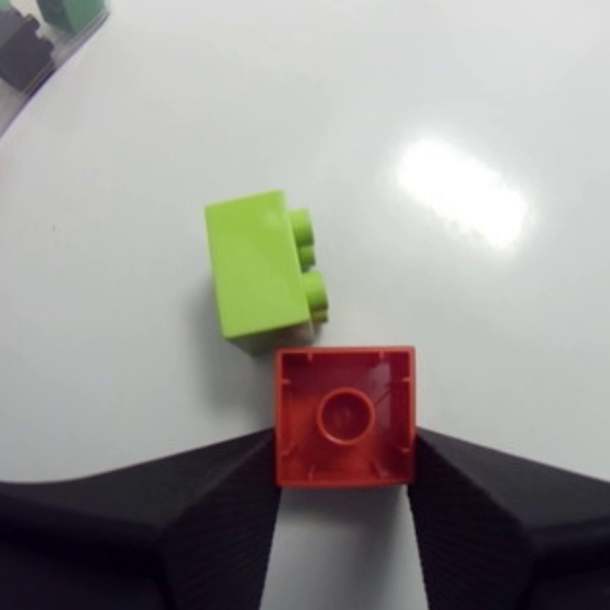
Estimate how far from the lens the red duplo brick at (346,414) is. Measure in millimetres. 100 millimeters
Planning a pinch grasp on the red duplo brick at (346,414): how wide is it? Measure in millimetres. 31 millimeters
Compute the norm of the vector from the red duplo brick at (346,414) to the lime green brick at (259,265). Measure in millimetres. 39 millimeters
